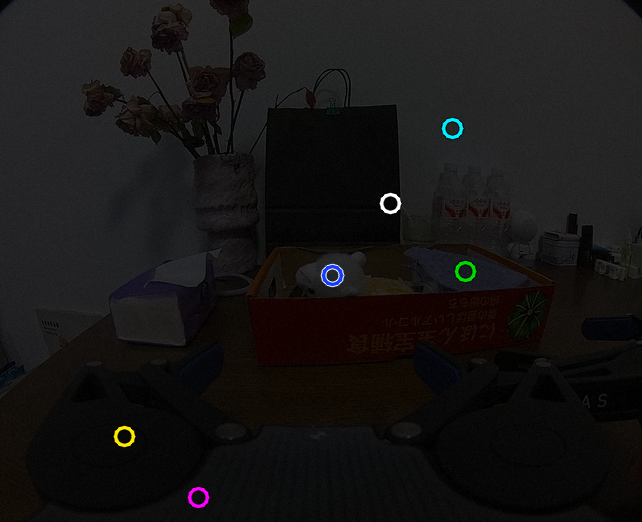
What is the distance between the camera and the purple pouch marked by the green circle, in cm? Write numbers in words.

thirty-three centimetres

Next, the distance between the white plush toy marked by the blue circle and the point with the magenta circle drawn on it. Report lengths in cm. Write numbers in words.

twenty-three centimetres

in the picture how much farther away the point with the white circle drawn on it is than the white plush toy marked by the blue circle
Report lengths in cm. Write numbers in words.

twenty-eight centimetres

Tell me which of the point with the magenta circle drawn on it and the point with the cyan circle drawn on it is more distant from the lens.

the point with the cyan circle drawn on it

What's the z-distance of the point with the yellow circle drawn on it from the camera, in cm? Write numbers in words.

five centimetres

